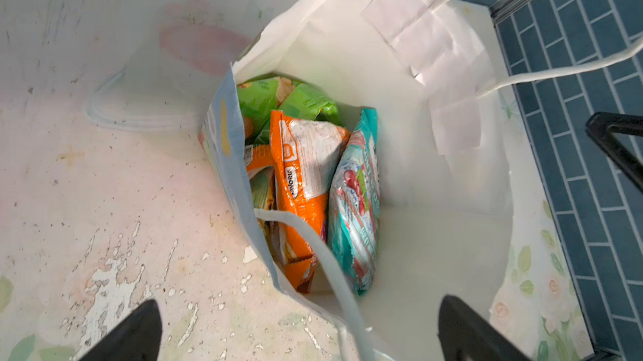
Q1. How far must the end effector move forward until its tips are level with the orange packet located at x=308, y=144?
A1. 13.7 cm

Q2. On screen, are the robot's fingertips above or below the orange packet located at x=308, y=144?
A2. below

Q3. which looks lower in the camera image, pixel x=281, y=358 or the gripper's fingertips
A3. pixel x=281, y=358

